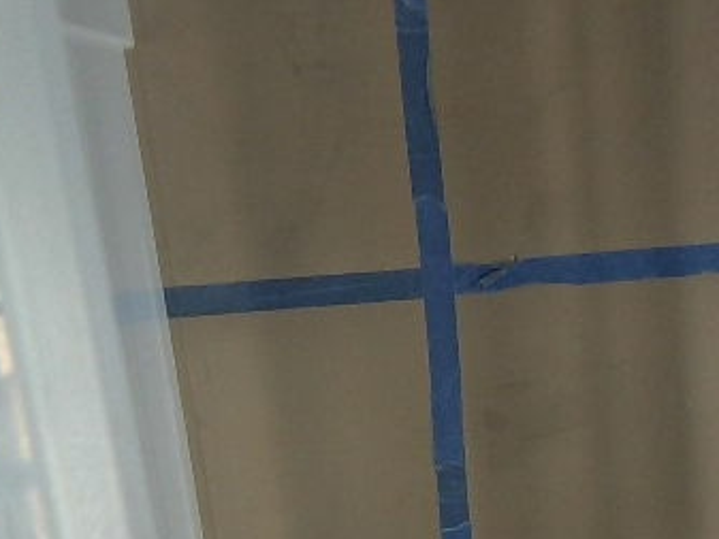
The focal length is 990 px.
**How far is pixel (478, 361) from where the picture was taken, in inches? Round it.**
13

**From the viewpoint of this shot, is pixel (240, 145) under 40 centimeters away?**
yes

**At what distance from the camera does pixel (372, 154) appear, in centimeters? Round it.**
31

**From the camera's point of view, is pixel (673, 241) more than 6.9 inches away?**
yes

